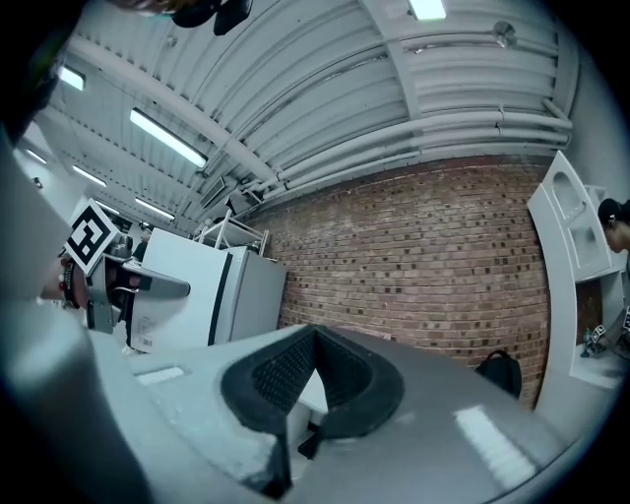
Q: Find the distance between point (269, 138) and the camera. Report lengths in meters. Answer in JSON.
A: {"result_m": 1.53}
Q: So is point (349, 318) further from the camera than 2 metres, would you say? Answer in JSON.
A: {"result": false}
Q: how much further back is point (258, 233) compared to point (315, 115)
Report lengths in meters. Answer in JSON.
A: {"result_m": 0.72}
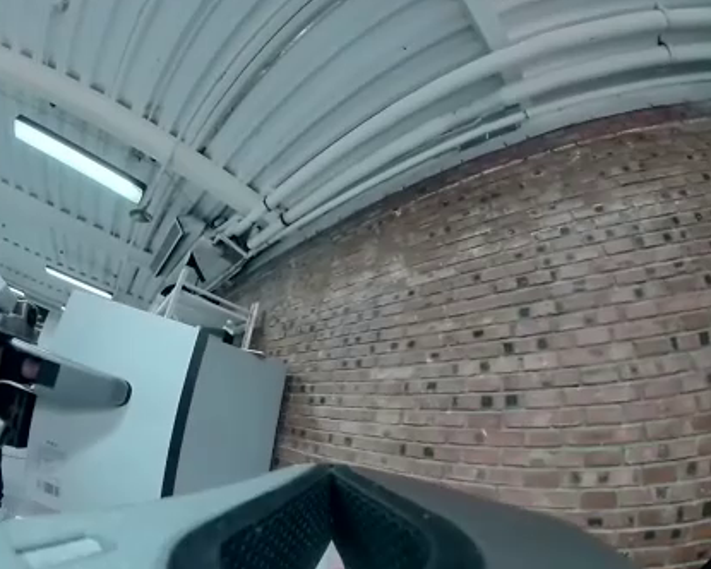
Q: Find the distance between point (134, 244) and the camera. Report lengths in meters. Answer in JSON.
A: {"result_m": 2.68}
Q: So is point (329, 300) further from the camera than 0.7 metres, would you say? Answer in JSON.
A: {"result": true}
